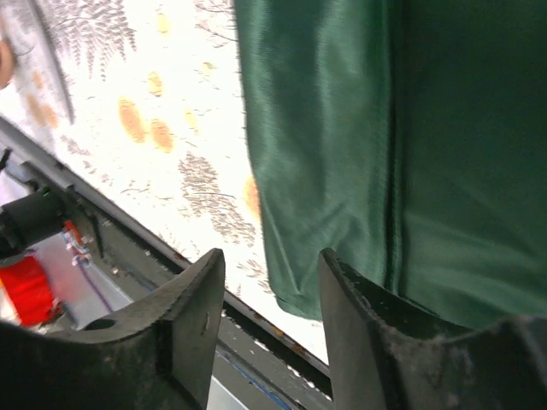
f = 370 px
> Compute the depth of point x=290, y=97 in camera coordinates.
Somewhere near 0.185 metres.
> Find the depth of point x=304, y=163.
Somewhere near 0.197 metres.
> What's the range from the camera to point x=412, y=266?
Maybe 0.181 metres.
> I want to know how far point x=522, y=240 is from point x=412, y=266.
That's roughly 0.051 metres.
> Of point x=169, y=80 and point x=532, y=131, which sits deeper in the scene?
Point x=169, y=80 lies farther out.
